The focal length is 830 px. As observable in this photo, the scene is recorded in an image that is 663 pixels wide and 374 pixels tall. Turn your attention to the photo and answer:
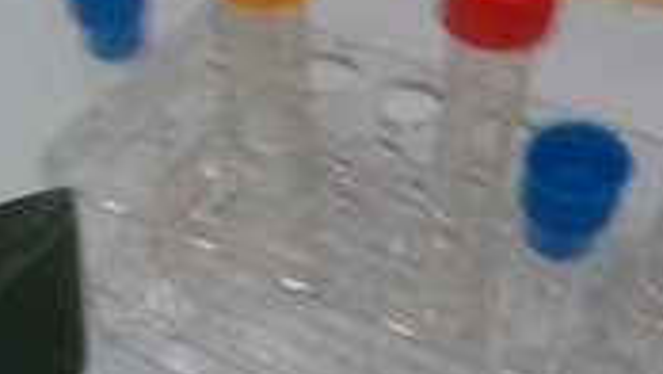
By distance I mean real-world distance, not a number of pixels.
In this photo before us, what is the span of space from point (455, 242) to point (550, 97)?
16.0 centimetres

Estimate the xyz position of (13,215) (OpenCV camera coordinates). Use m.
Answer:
(-0.032, 0.003, 0.083)

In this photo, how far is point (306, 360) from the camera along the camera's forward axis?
9.05 inches

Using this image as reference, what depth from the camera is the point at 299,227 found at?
0.586 ft

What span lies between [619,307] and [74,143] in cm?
12.2

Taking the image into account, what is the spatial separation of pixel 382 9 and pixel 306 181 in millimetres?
185

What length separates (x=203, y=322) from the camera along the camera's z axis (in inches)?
9.35

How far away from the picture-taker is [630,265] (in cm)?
16.9

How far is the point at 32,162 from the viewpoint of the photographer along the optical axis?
0.951 ft

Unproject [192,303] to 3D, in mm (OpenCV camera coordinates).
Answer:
(-40, 34, 240)

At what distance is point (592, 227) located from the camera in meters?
0.128

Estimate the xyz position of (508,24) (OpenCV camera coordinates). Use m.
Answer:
(0.030, -0.028, 0.141)

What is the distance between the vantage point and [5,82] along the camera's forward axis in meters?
0.319

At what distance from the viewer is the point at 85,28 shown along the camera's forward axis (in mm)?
165

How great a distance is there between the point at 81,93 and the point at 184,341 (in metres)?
0.123

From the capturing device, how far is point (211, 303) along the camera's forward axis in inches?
9.35
